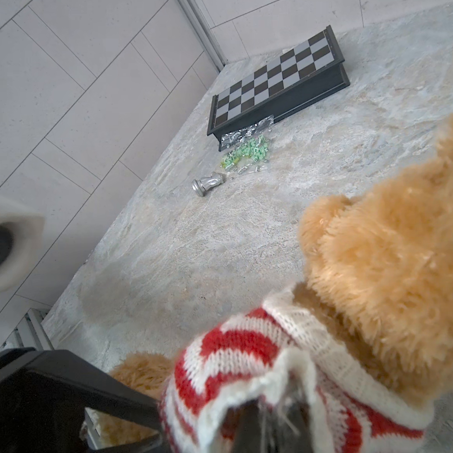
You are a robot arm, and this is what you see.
Query: Is the pixel column number of the chessboard seen at [300, 77] lower than that of the image's centre column?
Result: No
Query: If this photo were printed on thin paper, held up to a light and viewed from the back, on which side would the chessboard seen at [300, 77] be: left or right?
Result: Left
